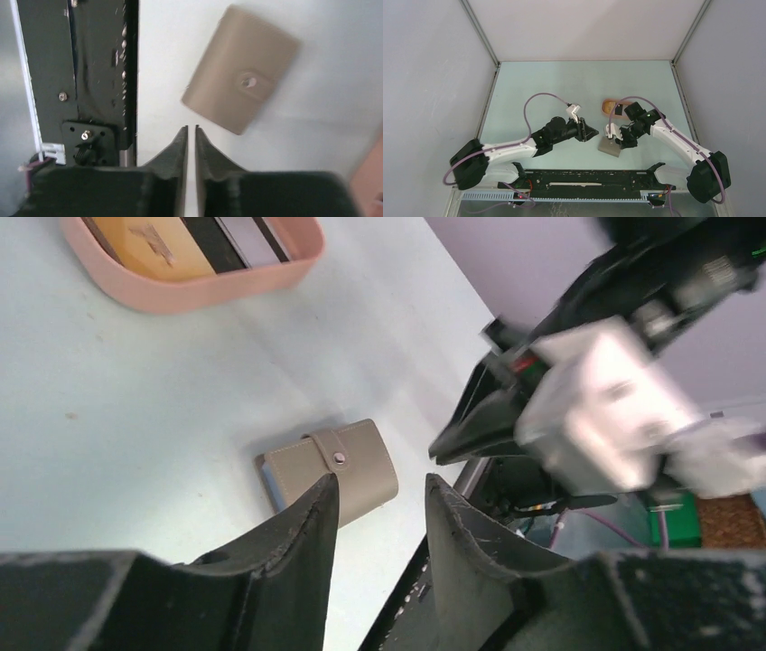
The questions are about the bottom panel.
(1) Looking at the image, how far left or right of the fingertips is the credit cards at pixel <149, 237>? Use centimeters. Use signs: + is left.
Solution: +16.1
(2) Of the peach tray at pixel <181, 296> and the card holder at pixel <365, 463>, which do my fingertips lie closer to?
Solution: card holder
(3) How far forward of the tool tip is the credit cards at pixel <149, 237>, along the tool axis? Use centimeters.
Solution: 19.5
